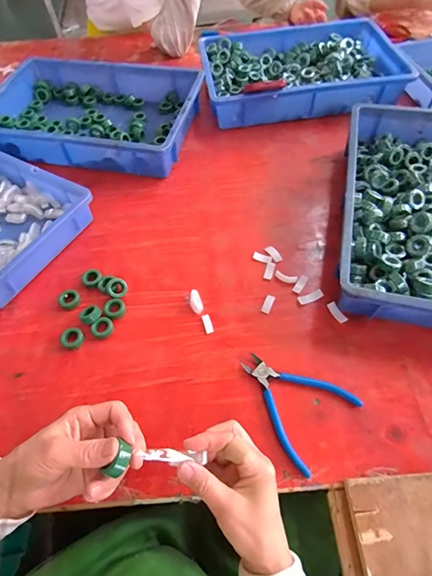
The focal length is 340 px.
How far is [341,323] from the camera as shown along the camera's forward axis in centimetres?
49.2

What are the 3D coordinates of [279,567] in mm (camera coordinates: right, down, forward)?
(53, 235, 288)

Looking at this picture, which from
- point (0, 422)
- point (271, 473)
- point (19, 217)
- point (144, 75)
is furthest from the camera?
point (144, 75)

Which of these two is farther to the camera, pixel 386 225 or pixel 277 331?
pixel 386 225

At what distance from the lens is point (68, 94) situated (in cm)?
81.7

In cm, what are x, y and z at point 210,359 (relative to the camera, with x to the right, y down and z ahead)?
(-0.7, 9.9, 47.4)

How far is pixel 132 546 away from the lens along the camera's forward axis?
0.452m

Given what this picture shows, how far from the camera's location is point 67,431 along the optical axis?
31.9 centimetres

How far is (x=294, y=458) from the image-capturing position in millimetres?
401

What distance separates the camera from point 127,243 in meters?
0.585

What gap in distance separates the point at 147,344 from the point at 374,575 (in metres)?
0.356

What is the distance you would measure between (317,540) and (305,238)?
42.1cm

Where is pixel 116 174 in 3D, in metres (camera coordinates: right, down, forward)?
(-0.202, -0.229, 0.695)

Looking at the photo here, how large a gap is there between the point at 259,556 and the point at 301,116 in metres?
0.765

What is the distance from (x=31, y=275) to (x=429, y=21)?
124.7 centimetres

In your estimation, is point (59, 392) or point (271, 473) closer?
point (271, 473)

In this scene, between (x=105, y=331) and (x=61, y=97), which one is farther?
(x=61, y=97)

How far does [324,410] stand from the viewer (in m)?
0.426

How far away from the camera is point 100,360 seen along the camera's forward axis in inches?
18.74

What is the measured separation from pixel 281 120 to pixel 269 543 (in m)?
0.743

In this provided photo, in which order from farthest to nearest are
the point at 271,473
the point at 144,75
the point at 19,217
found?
1. the point at 144,75
2. the point at 19,217
3. the point at 271,473

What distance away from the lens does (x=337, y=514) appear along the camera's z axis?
382 millimetres

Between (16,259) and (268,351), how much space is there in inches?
15.31
